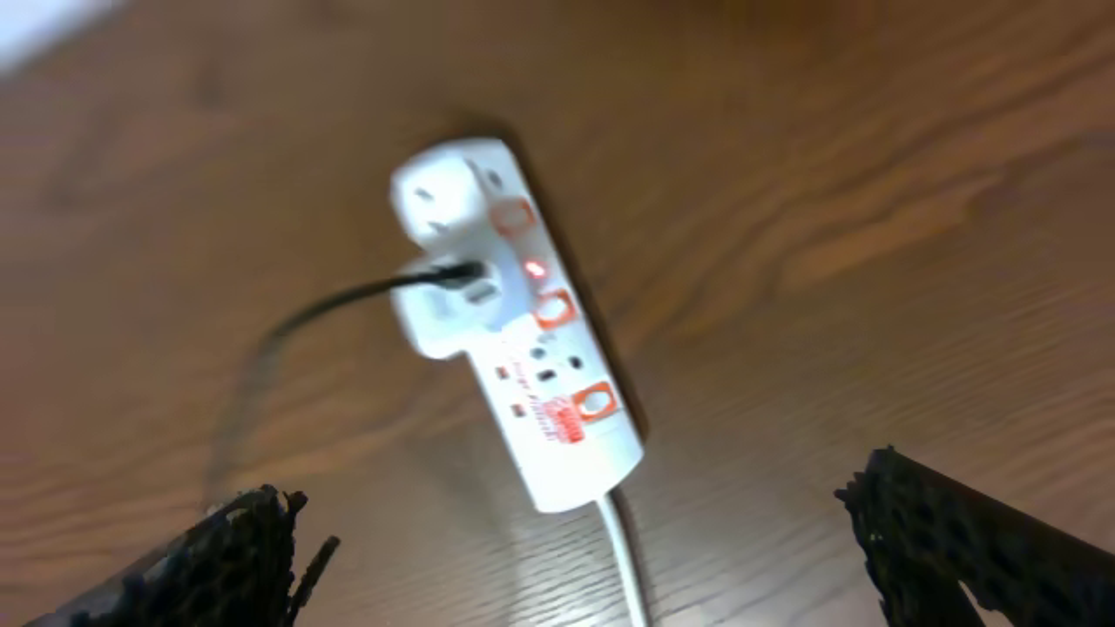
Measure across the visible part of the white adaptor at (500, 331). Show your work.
Physical size ≈ 21.1 cm
Edges: (419, 156), (580, 505)
Size in pixels = sqrt((580 - 419)^2 + (505 - 156)^2) = 384 px
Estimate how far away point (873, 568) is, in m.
0.08
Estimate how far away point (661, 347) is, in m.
0.32
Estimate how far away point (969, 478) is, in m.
0.29
